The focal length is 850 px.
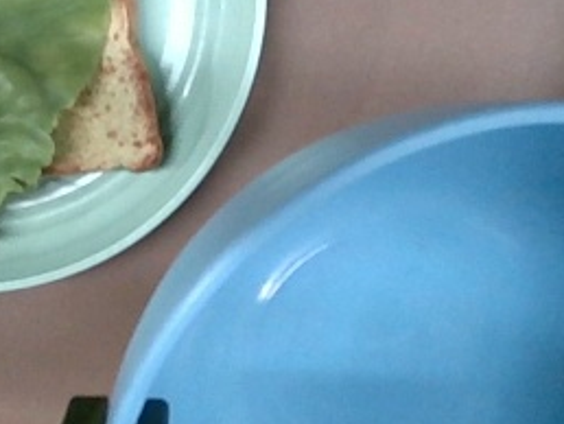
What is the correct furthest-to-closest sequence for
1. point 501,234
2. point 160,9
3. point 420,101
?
point 420,101 > point 160,9 > point 501,234

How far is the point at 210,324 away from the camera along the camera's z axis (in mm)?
186

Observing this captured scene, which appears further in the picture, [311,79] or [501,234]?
[311,79]

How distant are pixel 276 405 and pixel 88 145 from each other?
4.51 inches

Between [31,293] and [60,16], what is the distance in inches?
4.23

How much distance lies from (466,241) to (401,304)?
0.067ft

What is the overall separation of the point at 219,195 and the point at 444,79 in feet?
0.290

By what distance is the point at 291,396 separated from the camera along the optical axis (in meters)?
0.199

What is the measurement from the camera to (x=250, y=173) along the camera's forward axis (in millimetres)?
304

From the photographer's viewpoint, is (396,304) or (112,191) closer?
(396,304)

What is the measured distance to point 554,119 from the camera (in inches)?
5.47

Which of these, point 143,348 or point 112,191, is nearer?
point 143,348

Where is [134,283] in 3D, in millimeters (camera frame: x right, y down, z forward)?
(-54, 26, 308)

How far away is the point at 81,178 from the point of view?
0.292m

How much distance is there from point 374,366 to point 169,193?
10.4cm

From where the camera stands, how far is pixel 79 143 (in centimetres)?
26.9

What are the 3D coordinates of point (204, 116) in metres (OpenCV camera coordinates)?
(-0.026, -0.032, 0.281)

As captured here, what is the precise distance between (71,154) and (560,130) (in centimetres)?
16.1

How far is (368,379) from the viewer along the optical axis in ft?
0.660

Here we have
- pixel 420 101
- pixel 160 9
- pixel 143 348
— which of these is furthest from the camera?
pixel 420 101

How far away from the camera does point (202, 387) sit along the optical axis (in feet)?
0.621

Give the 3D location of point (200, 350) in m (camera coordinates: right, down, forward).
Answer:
(-0.018, 0.030, 0.186)

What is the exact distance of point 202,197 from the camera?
304 millimetres
